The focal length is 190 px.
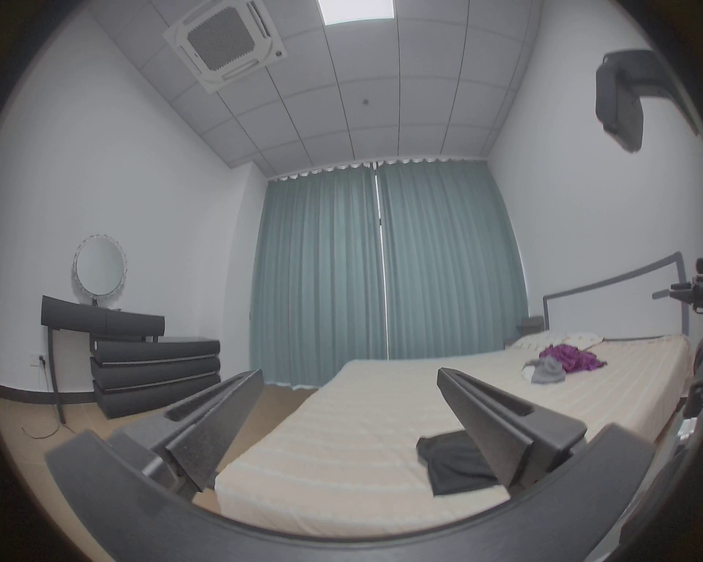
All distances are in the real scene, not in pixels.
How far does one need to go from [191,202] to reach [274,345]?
76.06 inches

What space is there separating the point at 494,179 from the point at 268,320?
3.52 meters

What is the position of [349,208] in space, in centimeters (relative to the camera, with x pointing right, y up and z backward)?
(-2.2, 91.9, -229.2)

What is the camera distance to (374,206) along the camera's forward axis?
223.3 centimetres

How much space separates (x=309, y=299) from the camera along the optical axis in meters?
2.11

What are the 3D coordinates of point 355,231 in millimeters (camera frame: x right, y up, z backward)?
(57, 598, -2200)

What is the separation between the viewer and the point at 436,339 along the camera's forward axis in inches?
70.68

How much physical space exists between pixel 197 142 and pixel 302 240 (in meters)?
1.90

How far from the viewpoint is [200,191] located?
1782 millimetres

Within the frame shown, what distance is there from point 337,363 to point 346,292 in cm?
76.6

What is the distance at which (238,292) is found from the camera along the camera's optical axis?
6.660 ft

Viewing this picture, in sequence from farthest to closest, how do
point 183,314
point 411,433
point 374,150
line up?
point 374,150 → point 183,314 → point 411,433

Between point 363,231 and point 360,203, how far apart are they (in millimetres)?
390

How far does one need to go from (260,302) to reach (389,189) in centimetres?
215.2

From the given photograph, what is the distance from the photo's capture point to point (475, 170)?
6.995ft

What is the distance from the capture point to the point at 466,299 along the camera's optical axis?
1822 millimetres

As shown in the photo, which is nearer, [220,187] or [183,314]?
[183,314]

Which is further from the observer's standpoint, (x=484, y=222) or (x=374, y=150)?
(x=374, y=150)

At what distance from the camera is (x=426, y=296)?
1.90 metres

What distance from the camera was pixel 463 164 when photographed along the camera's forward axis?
7.153 feet

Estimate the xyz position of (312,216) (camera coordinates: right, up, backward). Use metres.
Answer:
(-0.500, 0.843, -2.356)

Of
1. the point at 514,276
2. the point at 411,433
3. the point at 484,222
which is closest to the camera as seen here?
the point at 411,433

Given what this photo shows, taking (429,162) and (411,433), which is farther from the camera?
(429,162)
